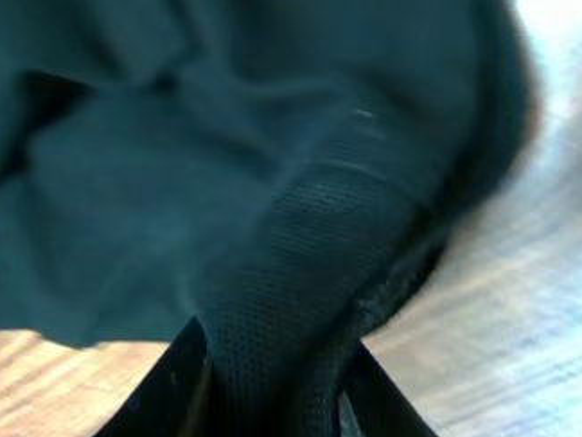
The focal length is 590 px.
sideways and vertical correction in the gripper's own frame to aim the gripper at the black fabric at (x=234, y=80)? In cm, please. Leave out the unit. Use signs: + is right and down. (-0.9, -2.4)
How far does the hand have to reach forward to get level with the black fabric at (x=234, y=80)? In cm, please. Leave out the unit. 5.8
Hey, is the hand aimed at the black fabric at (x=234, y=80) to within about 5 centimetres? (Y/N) Y
